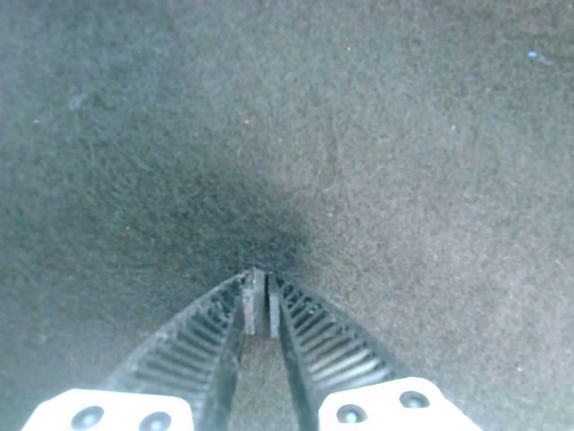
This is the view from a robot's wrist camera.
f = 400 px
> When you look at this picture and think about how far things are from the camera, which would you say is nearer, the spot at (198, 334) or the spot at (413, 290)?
the spot at (198, 334)
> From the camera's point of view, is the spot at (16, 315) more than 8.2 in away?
no
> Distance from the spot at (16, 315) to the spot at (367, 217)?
5.3 in
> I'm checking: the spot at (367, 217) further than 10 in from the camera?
no
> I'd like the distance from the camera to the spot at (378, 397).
3.2 in
